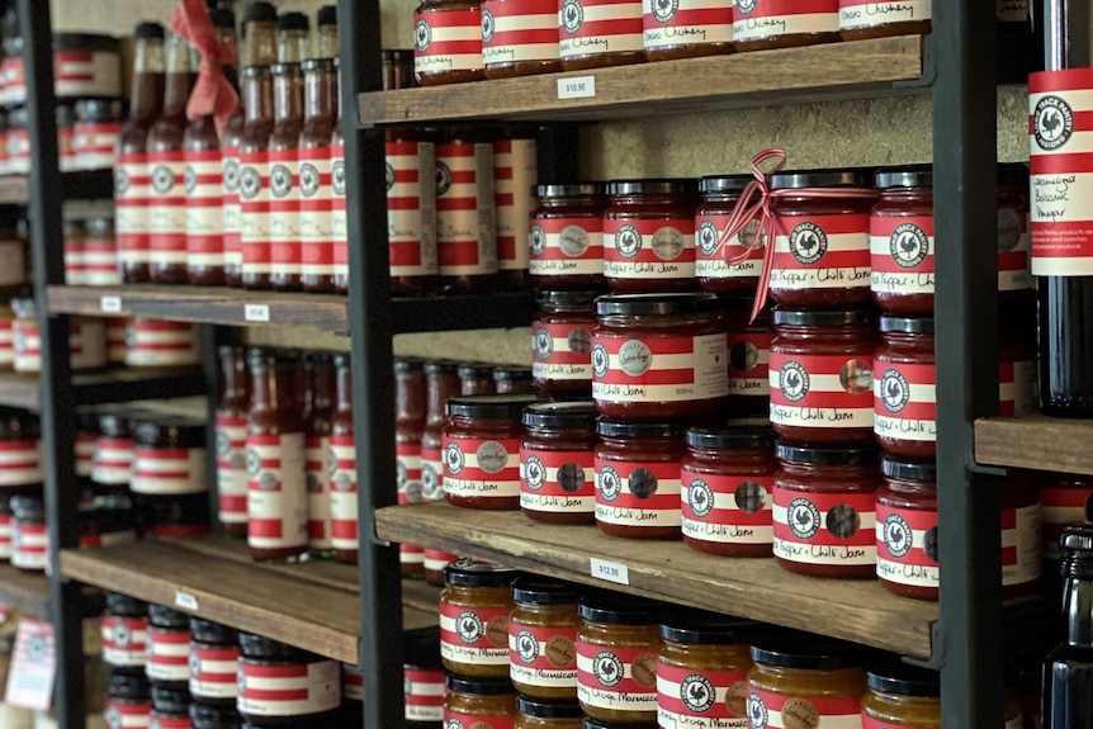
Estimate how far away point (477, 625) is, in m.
1.856
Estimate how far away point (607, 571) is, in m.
1.580
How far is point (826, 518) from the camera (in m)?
1.441
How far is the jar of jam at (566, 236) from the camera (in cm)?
181.9
